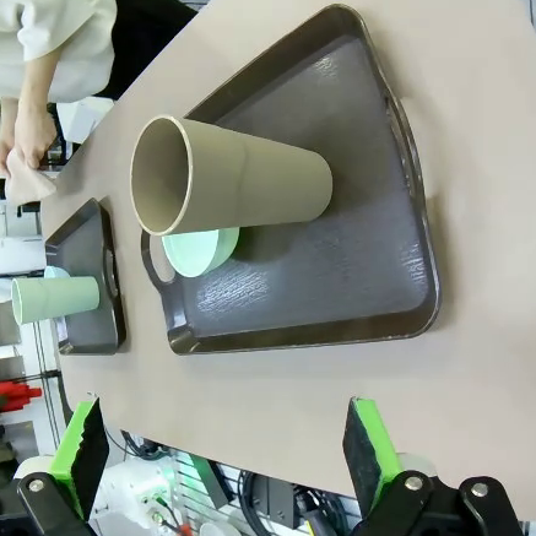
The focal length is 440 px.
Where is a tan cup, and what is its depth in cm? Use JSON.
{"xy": [233, 190], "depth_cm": 30.0}
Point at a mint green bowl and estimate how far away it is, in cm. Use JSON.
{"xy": [200, 249], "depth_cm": 46.2}
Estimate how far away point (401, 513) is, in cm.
8.0
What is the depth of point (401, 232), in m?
0.33
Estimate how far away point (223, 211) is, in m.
0.30
